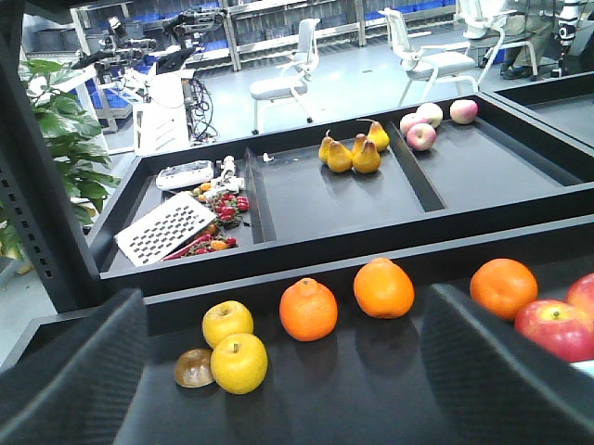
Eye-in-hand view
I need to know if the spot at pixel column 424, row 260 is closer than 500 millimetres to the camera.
No.
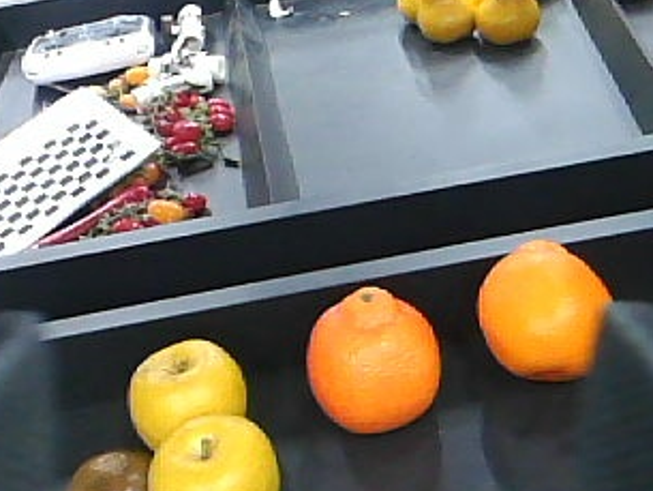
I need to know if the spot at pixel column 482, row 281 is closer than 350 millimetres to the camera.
No.
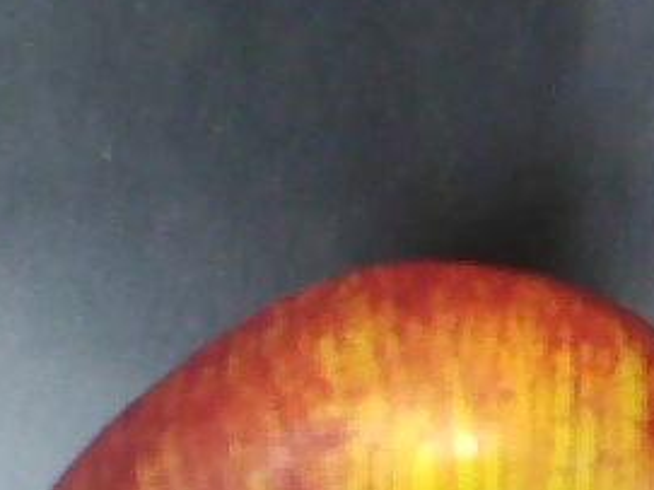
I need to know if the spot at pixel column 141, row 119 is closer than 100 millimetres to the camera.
No.
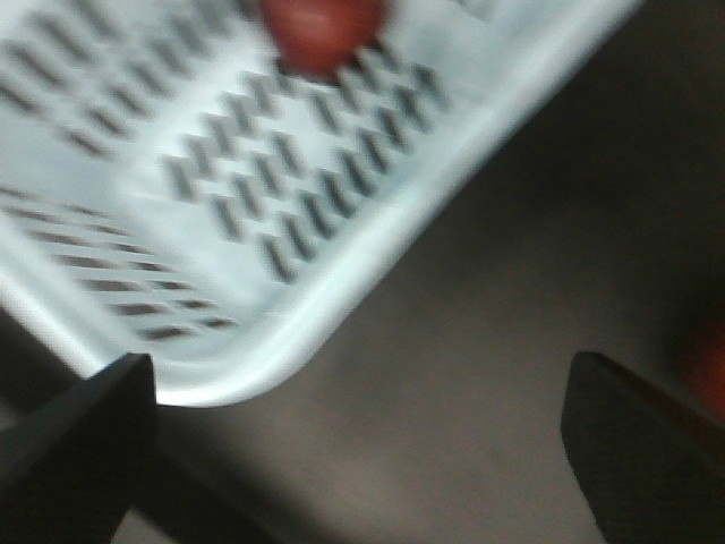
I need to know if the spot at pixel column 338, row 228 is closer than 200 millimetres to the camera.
No.
